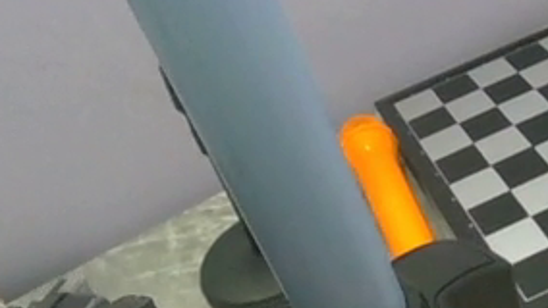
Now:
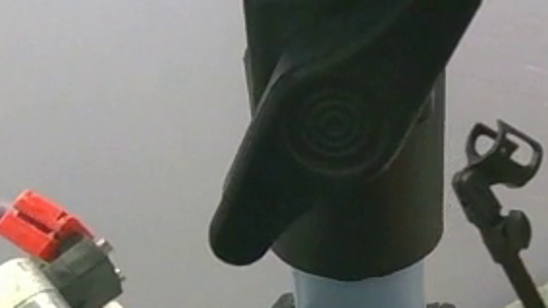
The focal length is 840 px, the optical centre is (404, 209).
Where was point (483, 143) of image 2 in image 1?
hidden
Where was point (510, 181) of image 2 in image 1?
hidden
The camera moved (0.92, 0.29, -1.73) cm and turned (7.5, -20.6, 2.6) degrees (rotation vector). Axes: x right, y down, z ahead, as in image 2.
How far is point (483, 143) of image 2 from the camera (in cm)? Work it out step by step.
Same point in image 1: hidden, so can't triangulate
Depth ≈ 76.2 cm
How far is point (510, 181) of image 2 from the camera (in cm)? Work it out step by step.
Same point in image 1: hidden, so can't triangulate
Depth ≈ 61.0 cm
